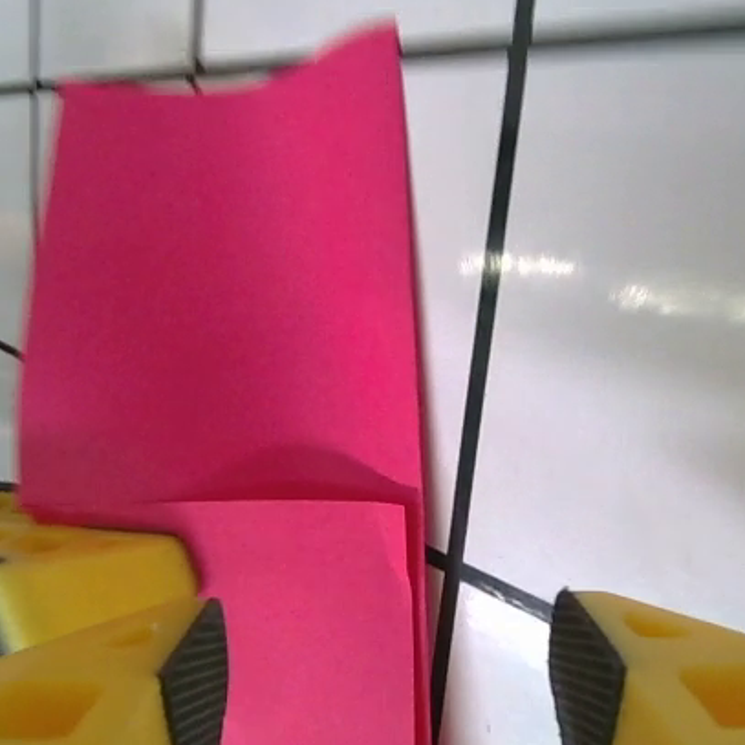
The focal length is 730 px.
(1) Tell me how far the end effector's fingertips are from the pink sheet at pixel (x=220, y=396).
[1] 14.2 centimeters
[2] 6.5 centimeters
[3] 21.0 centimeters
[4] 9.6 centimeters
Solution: [4]
